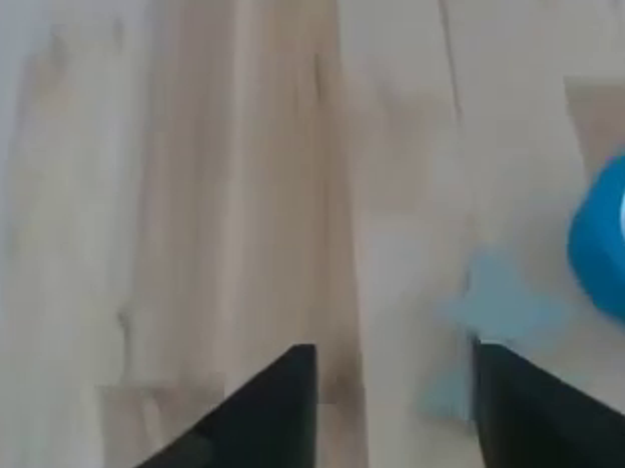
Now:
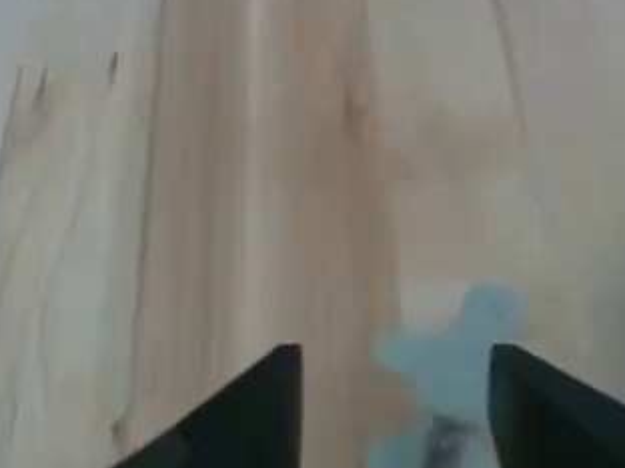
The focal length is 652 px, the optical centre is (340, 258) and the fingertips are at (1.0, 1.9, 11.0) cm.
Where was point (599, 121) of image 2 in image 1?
[518, 104]
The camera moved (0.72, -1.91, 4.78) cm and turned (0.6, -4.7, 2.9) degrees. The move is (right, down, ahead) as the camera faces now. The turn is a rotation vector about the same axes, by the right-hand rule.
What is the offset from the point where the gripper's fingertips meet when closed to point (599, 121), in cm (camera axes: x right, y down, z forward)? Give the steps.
Same point in image 1: (518, 104)
Lens distortion: small
Corrected for the turn = (518, 104) rotated by (-0.6, 4.7, -2.9) degrees = (568, 97)
Shift in x = 568 - 599 = -31 px
Pixels from centre = 568 - 340 = 228 px
Depth = (focal length · move right - pixels from centre · move ahead) / shift = (652 · 0.72 - 228 · 4.78) / (-31) = (469.44 - 1089.84) / (-31) = -620.4 / (-31) = 20.0 cm
Right of the camera = (x - centre x) · depth / focal length = (599 - 340) · 20.0 / 652 = 7.9 cm
Down from the camera = (y - centre y) · depth / focal length = (121 - 258) · 20.0 / 652 = -4.2 cm
From the fingertips = (right, down, depth) - fingertips = (7.9, -4.2, 20.0) - (1.0, 1.9, 11.0) = (6.9, -6.1, 9.0) cm
Would the fingertips close on that exact spot? no
